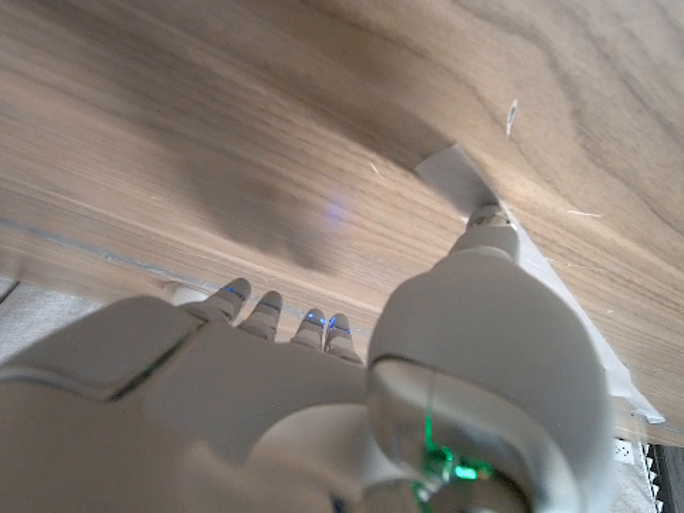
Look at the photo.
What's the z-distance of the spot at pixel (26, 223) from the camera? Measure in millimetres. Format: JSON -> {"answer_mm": 263}
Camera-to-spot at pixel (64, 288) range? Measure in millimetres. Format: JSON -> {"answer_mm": 440}
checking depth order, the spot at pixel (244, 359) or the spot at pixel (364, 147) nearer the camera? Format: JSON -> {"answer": "spot at pixel (244, 359)"}
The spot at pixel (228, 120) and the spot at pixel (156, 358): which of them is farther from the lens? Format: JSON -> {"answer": "spot at pixel (228, 120)"}
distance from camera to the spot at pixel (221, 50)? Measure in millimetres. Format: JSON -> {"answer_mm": 106}
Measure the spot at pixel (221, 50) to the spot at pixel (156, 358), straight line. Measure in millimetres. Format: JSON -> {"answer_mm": 91}
